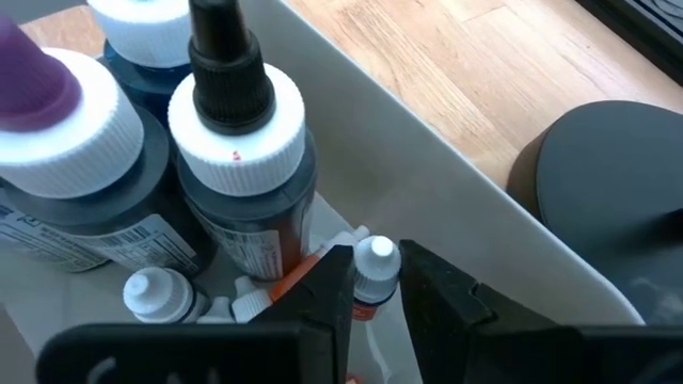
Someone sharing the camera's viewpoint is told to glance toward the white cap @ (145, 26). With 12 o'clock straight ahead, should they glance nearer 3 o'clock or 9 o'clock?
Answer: 9 o'clock
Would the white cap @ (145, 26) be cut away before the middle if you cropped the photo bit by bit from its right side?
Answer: no
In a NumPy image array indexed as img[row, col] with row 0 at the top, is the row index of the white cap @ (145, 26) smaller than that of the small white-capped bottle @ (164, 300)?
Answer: yes
